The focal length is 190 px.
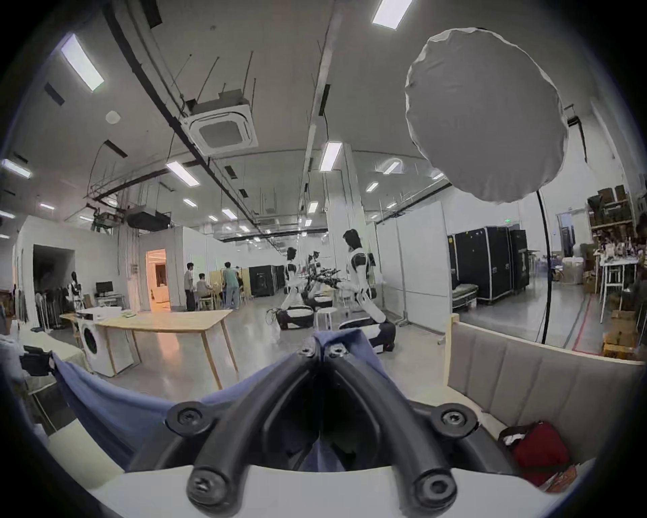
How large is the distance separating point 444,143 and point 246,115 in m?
2.518

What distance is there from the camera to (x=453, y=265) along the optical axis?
11.909 feet

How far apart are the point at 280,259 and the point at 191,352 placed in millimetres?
5638

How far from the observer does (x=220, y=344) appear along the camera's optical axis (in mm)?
2852

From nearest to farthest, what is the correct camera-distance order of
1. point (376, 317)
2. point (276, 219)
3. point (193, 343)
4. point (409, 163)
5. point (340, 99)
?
1. point (376, 317)
2. point (193, 343)
3. point (340, 99)
4. point (409, 163)
5. point (276, 219)

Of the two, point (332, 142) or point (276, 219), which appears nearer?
point (332, 142)

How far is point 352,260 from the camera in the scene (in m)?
2.157

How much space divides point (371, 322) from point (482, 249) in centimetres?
261.7

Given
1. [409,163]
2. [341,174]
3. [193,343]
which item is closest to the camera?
[193,343]

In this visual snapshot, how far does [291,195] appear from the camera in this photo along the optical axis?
8.195 meters

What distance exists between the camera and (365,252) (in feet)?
7.223

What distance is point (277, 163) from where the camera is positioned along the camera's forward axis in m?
6.266

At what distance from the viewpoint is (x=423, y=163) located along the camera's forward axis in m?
6.679

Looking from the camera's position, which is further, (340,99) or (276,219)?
(276,219)

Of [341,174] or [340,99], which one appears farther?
[341,174]

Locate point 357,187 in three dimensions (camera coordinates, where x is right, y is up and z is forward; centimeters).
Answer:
(106.8, 228.5, 579.1)

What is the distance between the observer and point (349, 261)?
227.3cm

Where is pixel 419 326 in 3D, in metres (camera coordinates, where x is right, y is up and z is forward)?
(1.516, -1.065, 2.659)

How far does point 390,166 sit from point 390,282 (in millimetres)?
5604

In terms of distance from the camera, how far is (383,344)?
203.8 centimetres

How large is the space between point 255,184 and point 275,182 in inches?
33.24

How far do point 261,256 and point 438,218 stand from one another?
22.857 ft

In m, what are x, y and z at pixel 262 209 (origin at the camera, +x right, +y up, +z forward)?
(-2.825, 2.297, 8.339)
